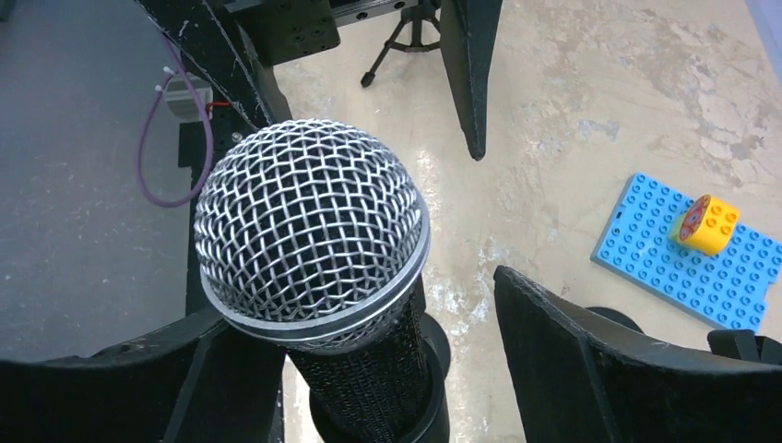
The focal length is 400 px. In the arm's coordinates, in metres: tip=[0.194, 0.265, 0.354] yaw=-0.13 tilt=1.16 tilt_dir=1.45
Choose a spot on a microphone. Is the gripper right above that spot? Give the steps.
Microphone: pixel (340, 211)
Spot straight below the gripper: (393, 297)
Error right in the picture ≈ -0.009 m
Error up in the picture ≈ 0.005 m
Picture right, in the arm's axes = (cos(yaw), sin(yaw)) = (cos(-0.13), sin(-0.13)) = (0.992, -0.130)
Picture up, in the arm's axes = (-sin(yaw), cos(yaw)) = (0.130, 0.992)
Move = error right · picture right + error up · picture up = -0.009 · (0.992, -0.130) + 0.005 · (0.130, 0.992) = (-0.008, 0.006) m
Goal = tip + move = (0.194, 0.265) + (-0.008, 0.006) = (0.186, 0.271) m
Length of the move = √((-0.008)² + 0.006²) = 0.010 m
Lined up (within 0.02 m)? 0.010 < 0.02, so yes
